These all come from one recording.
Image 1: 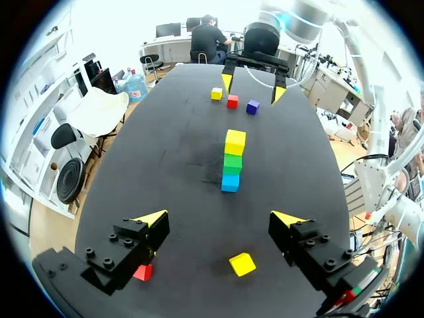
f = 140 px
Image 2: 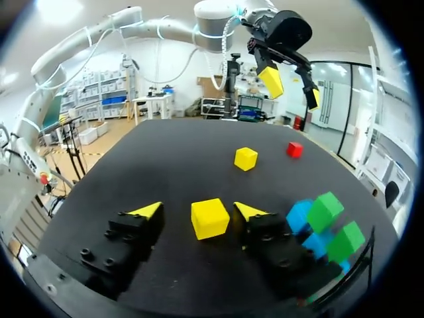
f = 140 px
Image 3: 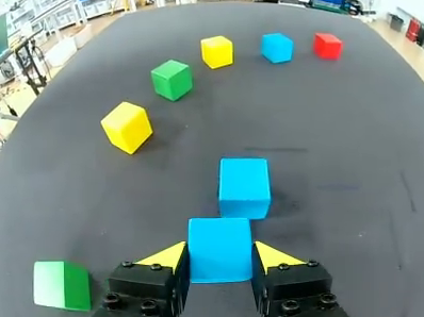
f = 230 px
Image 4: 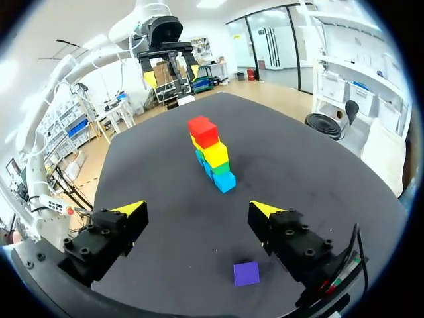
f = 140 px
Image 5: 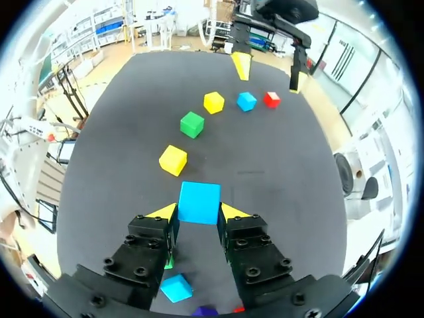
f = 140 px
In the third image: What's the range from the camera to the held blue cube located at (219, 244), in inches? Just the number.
3.8
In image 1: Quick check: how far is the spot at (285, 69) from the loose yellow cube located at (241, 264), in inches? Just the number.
14.5
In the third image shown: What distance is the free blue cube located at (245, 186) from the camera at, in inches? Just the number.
5.1
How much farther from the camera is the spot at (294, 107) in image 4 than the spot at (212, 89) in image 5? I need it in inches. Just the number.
68.1
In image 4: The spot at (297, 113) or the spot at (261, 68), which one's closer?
spot at (297, 113)
